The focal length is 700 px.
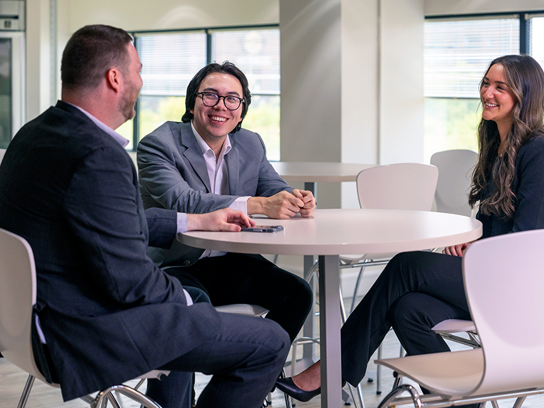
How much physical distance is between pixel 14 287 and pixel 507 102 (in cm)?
175

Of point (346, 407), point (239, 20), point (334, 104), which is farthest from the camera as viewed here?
point (239, 20)

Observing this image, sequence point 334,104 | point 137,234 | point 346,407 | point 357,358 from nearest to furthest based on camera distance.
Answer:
point 137,234
point 357,358
point 346,407
point 334,104

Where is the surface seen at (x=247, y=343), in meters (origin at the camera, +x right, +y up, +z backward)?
(-0.06, -0.33, -1.67)

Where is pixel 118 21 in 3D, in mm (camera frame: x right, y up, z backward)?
(-1715, 2042, -7846)

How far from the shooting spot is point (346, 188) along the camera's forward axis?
4.97 meters

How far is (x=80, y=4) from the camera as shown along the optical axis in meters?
8.01

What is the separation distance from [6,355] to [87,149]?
23.9 inches

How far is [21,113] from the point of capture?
7672 millimetres

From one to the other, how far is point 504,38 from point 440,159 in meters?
1.25

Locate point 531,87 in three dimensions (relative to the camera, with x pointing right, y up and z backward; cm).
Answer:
(92, 41, -246)

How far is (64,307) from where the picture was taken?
1.58 metres

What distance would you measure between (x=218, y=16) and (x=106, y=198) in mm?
5693

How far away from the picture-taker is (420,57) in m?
5.22

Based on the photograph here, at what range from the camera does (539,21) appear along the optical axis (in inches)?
182

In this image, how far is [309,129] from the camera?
5.15 m

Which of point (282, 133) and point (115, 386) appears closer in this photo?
point (115, 386)

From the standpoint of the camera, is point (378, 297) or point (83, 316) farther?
point (378, 297)

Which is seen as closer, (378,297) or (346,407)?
(378,297)

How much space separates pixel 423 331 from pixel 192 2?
570cm

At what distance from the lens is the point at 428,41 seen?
5243mm

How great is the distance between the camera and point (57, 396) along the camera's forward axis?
3.09m

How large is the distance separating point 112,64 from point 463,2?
3864 mm
